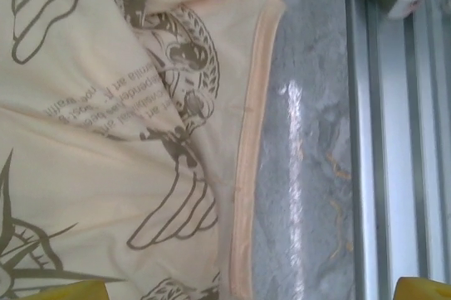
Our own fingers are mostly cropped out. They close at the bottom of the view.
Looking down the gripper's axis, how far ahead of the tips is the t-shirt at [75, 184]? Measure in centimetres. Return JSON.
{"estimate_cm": 7.6}
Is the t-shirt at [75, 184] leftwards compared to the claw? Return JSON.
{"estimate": true}
